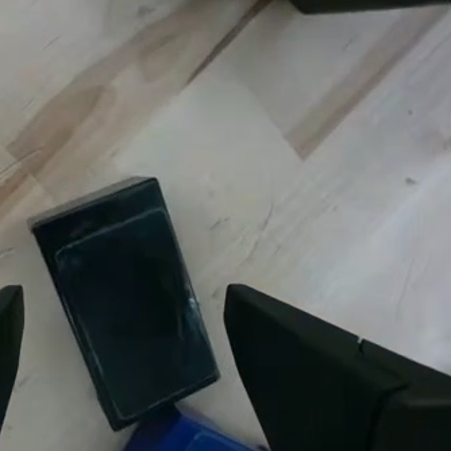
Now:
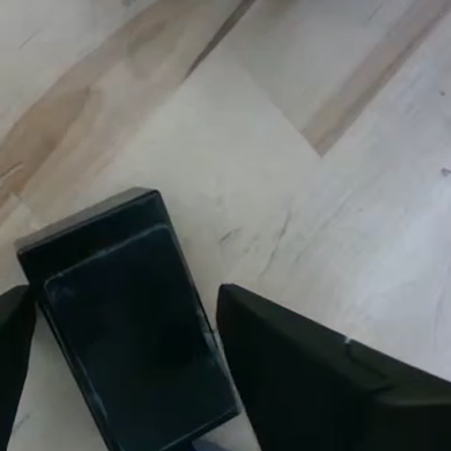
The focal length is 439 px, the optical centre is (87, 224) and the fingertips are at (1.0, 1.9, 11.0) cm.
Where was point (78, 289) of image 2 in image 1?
[84, 260]
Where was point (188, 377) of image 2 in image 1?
[176, 343]
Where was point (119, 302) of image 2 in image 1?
[118, 272]
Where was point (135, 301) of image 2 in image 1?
[132, 273]
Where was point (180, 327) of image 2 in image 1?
[170, 298]
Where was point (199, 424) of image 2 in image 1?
[183, 386]
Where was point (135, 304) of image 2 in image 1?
[132, 275]
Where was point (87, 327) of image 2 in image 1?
[89, 294]
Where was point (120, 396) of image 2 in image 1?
[116, 355]
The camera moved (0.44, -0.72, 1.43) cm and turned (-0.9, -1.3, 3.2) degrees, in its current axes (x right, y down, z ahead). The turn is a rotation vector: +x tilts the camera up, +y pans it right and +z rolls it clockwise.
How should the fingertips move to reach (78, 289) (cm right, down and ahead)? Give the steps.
Match in image 1: (84, 260)
Lens distortion: small
Corrected for the turn = (84, 260) rotated by (0.9, 1.3, -3.2) degrees = (96, 253)
Shift in y = 253 − 289 = -36 px
Pixels from centre = 253 − 224 = 29 px
Depth = (focal length × move down − pixels from centre × move ahead) ÷ shift = (439 × (-0.72) − 29 × 1.43) ÷ (-36) = (-316.08 − 41.47) ÷ (-36) = -357.55 ÷ (-36) = 9.9 cm
Right of the camera = (x − centre x) × depth ÷ focal length = (78 − 87) × 9.9 ÷ 439 = -0.2 cm
Down from the camera = (y − centre y) × depth ÷ focal length = (289 − 224) × 9.9 ÷ 439 = 1.5 cm
From the fingertips = (right, down, depth) − fingertips = (-0.2, 1.5, 9.9) − (1.0, 1.9, 11.0) = (-1.2, -0.4, -1.1) cm
Would the fingertips close on that exact spot? yes
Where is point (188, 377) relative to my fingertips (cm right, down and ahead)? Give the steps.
Match in image 1: (176, 343)
Lens distortion: small
Corrected for the turn = (176, 343) rotated by (0.9, 1.3, -3.2) degrees = (192, 331)
Shift in y = 331 − 377 = -46 px
Pixels from centre = 331 − 224 = 107 px
Depth = (focal length × move down − pixels from centre × move ahead) ÷ shift = (439 × (-0.72) − 107 × 1.43) ÷ (-46) = (-316.08 − 153.01) ÷ (-46) = -469.09 ÷ (-46) = 10.2 cm
Right of the camera = (x − centre x) × depth ÷ focal length = (188 − 87) × 10.2 ÷ 439 = 2.3 cm
Down from the camera = (y − centre y) × depth ÷ focal length = (377 − 224) × 10.2 ÷ 439 = 3.6 cm
From the fingertips = (right, down, depth) − fingertips = (2.3, 3.6, 10.2) − (1.0, 1.9, 11.0) = (1.3, 1.7, -0.8) cm
Would the fingertips close on that exact spot? maybe
